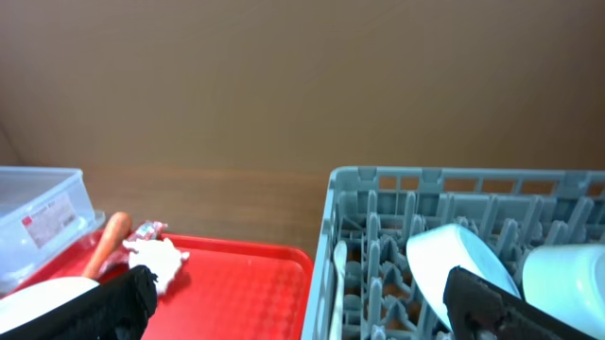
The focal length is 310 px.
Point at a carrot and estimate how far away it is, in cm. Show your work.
Pixel: (118, 227)
Opposite edges: (85, 276), (127, 213)
Size in pixels = √((127 - 85)² + (276 - 213)²) = 76 px
Actual size ≈ 11.0 cm
Distance = focal length × actual size / size in pixels = 310 × 11.0 / 76 = 44.9 cm
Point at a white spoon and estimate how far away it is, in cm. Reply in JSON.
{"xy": [341, 246], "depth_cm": 41.4}
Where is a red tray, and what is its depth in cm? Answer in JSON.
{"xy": [233, 297], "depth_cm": 40.5}
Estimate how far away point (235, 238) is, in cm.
51.5
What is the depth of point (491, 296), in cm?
7.4
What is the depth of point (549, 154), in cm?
56.7
